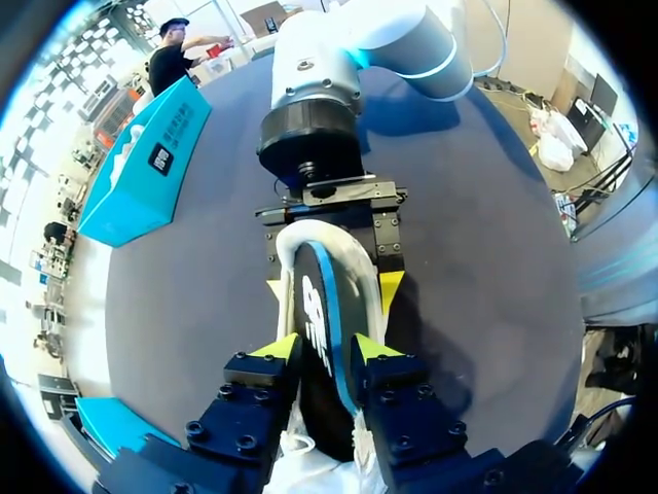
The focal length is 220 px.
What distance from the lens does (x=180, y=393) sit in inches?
8.76

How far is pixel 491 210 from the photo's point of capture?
20.8cm

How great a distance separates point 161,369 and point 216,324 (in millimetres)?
165

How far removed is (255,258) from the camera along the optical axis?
10.17 inches

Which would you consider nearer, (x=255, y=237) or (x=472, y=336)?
(x=472, y=336)

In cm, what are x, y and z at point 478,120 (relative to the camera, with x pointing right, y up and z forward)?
(25.6, 22.2, 25.1)

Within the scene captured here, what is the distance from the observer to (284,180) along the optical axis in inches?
6.30

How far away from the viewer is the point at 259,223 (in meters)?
0.273

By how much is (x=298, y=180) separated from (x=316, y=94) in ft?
0.283

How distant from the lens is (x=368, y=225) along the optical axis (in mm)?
237

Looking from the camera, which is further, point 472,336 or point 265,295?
point 265,295

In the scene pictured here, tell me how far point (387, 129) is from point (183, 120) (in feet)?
1.401

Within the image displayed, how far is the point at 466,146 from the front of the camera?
0.242 m

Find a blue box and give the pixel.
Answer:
(145,166)

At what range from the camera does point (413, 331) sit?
0.637 ft

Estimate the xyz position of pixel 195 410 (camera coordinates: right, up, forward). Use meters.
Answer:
(-0.192, -0.231, 0.210)

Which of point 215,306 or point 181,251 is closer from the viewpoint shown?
point 215,306

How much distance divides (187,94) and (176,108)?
7.0cm
